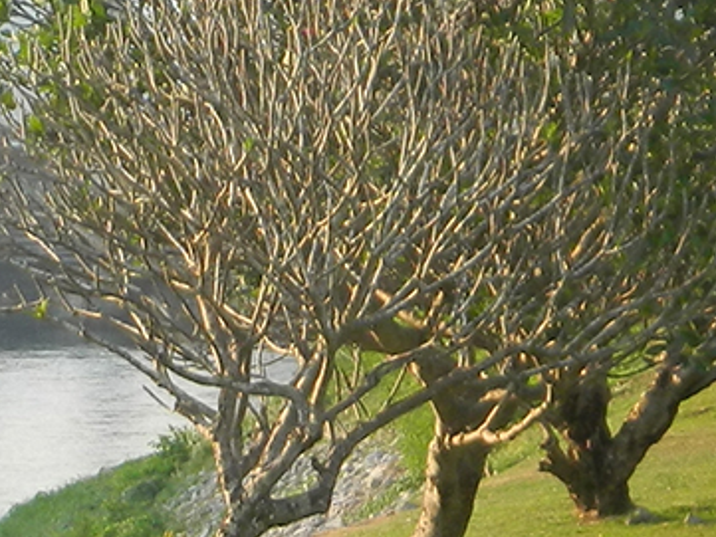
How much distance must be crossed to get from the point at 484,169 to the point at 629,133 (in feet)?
6.85

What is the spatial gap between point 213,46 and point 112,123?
212 centimetres

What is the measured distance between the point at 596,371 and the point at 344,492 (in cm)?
1619

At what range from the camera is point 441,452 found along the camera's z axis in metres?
24.3

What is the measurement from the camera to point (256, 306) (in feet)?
64.3

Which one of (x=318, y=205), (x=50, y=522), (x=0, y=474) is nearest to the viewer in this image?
(x=318, y=205)

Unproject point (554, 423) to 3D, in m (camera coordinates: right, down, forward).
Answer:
(1.78, 1.40, 28.72)

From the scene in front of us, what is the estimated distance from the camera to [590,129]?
20820 mm

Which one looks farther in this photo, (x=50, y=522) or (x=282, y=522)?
(x=50, y=522)

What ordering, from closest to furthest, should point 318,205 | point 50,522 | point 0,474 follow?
point 318,205, point 50,522, point 0,474

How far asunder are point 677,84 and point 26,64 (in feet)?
15.3

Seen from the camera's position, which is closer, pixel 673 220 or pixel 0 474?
pixel 673 220

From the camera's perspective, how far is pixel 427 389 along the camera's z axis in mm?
21516

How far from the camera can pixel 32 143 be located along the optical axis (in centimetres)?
2261

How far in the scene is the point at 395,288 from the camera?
21627mm

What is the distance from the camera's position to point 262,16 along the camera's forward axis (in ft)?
66.2

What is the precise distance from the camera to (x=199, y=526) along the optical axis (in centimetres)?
3850

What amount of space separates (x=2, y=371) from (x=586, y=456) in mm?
50091

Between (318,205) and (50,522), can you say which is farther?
(50,522)

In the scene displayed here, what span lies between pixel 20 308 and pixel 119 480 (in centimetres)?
2189

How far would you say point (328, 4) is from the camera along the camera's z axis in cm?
2048

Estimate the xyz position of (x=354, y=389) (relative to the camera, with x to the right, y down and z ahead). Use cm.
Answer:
(-3, 80, 2086)

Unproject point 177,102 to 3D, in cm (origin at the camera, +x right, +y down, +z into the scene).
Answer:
(-115, -107, 2017)
